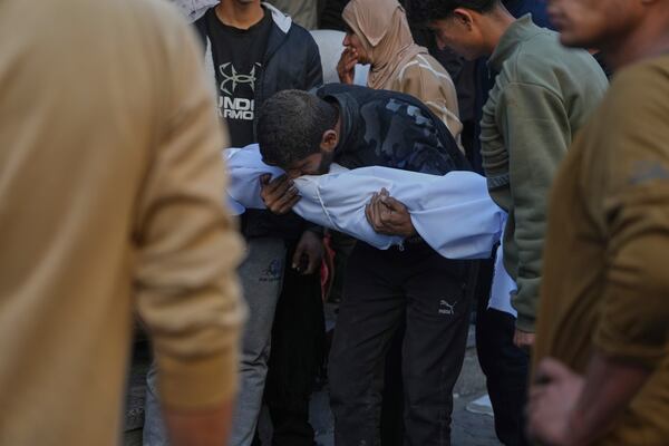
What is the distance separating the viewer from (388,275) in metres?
5.18

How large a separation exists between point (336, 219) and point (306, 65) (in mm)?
1023

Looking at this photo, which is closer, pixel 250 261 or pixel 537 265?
pixel 537 265

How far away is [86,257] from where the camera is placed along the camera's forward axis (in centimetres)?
201

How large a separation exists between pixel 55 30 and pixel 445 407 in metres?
3.49

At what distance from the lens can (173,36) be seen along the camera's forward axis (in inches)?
80.6

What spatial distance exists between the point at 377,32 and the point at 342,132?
956mm

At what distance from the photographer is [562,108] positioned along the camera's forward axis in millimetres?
4133

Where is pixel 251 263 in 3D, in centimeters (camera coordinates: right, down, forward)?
(-36, 18, 557)

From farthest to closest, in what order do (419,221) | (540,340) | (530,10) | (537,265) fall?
(530,10), (419,221), (537,265), (540,340)

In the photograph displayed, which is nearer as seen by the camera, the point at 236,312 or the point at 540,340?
the point at 236,312

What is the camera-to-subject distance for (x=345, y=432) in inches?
209

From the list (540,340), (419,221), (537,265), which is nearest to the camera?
(540,340)

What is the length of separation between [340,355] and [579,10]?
3.05 meters

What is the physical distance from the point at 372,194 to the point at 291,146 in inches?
14.0

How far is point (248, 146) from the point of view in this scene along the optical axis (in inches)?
209

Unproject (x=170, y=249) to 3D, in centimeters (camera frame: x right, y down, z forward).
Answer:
(-26, 4, 202)

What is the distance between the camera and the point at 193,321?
201cm

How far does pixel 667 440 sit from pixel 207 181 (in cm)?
91

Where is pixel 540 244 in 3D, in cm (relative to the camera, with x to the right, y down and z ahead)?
(65, 7, 408)

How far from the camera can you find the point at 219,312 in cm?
204

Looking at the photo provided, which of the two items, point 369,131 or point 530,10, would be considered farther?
point 530,10

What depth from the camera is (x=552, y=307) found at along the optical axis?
243cm
